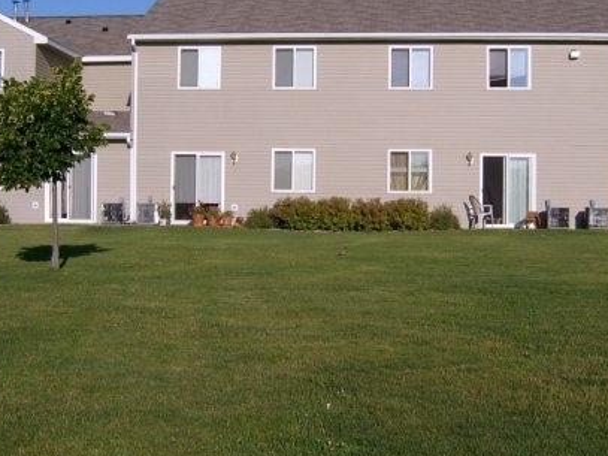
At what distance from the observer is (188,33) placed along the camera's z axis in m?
27.2

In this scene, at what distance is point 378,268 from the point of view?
1596cm

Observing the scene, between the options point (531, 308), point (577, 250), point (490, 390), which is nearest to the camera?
point (490, 390)

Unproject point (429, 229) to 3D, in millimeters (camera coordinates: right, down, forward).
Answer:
(3429, 38, 25841)

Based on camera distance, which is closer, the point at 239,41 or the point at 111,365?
the point at 111,365

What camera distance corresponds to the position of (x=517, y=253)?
1860cm

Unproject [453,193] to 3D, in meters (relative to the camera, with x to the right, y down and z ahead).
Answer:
(4.25, -0.98, 26.84)

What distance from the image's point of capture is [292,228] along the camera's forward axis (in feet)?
85.4

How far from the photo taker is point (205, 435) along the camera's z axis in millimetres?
6274

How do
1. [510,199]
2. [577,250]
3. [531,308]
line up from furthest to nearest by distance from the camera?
[510,199]
[577,250]
[531,308]

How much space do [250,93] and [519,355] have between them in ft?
64.5

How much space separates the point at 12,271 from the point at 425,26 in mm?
15334

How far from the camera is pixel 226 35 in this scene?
26.9 metres

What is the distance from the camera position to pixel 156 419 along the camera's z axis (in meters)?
6.66

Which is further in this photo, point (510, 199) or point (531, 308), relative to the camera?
point (510, 199)

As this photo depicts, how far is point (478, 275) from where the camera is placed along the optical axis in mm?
14820

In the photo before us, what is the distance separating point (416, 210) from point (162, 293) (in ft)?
45.3

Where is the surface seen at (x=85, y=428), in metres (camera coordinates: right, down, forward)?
(-1.47, 1.34, 6.44)

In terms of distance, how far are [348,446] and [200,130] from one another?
22.1 m

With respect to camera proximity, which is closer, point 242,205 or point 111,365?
point 111,365

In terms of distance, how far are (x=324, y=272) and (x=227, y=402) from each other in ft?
27.2

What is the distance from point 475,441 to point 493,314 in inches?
196

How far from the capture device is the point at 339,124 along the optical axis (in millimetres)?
27092
